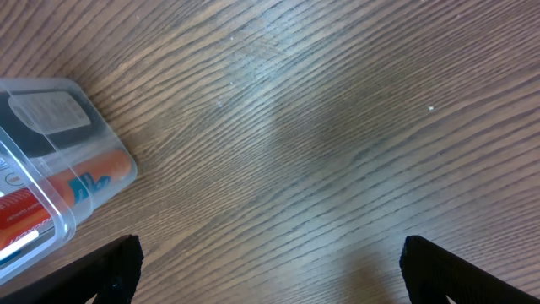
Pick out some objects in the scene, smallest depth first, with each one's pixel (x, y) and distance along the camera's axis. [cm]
1. orange tube: [21, 213]; 16.1 cm
2. clear plastic bin: [60, 161]; 18.7 cm

